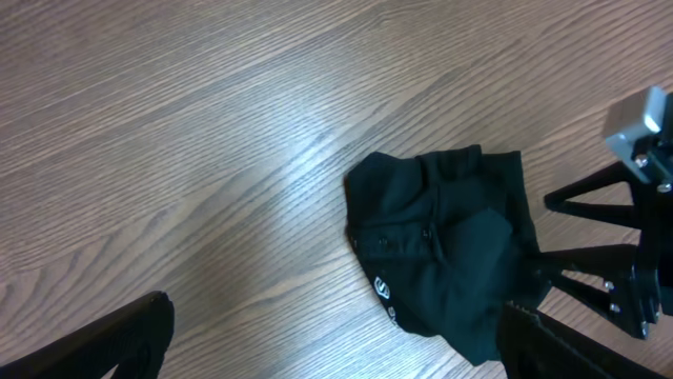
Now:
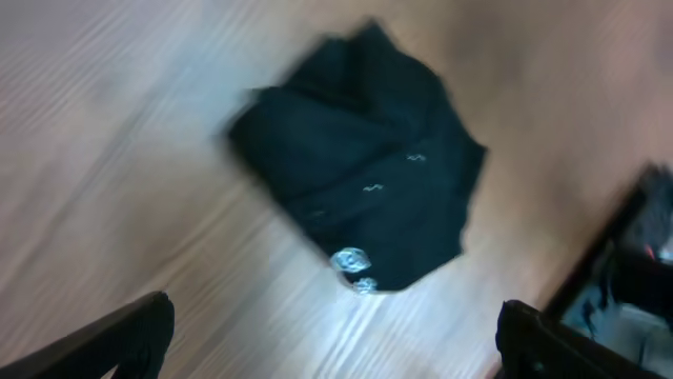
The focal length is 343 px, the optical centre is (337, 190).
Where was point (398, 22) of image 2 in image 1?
[530, 156]
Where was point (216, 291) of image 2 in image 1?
[338, 303]
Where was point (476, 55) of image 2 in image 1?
[583, 197]
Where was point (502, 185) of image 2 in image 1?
[579, 309]
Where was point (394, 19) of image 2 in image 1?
[529, 153]
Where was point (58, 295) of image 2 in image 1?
[240, 260]
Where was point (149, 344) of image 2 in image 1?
on the gripper
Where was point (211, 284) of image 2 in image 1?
[337, 297]
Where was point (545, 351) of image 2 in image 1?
on the gripper
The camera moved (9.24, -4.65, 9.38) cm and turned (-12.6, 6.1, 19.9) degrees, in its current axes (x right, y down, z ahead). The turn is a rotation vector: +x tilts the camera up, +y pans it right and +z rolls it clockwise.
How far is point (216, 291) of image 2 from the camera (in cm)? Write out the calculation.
Match in image 1: (338, 303)
Lens distortion: small
Corrected for the turn = (338, 303) rotated by (12.6, -6.1, -19.9) degrees = (327, 225)
Parallax in x = 327 - 216 = 111 px
Pixels from centre = 327 - 337 = -10 px
Depth = (focal length * move right - pixels from centre * move ahead) / parallax = (343 * 9.24 - (-10) * 9.38) / 111 = (3169.32 - (-93.8)) / 111 = 3263.12 / 111 = 29.4 cm
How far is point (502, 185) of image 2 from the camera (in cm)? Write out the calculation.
Match in image 1: (579, 309)
Lens distortion: small
Corrected for the turn = (579, 309) rotated by (12.6, -6.1, -19.9) degrees = (534, 152)
Parallax in y = 152 - 185 = -33 px
Pixels from centre = 152 - 190 = -38 px
Depth = (focal length * move down - pixels from centre * move ahead) / parallax = (343 * (-4.65) - (-38) * 9.38) / (-33) = (-1594.95 - (-356.44)) / (-33) = -1238.51 / (-33) = 37.5 cm
